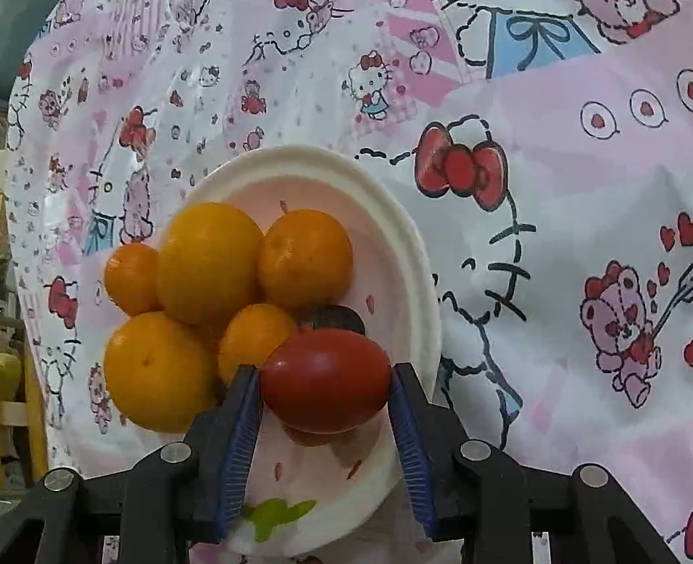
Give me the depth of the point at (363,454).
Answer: About 0.151m.
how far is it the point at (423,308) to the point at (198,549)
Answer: About 0.200m.
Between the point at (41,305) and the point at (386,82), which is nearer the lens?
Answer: The point at (386,82).
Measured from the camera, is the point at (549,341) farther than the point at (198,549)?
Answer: No.
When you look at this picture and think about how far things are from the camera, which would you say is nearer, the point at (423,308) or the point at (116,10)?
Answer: The point at (423,308).
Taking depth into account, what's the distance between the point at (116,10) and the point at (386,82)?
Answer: About 0.399m.
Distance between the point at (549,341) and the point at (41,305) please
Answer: About 0.383m.
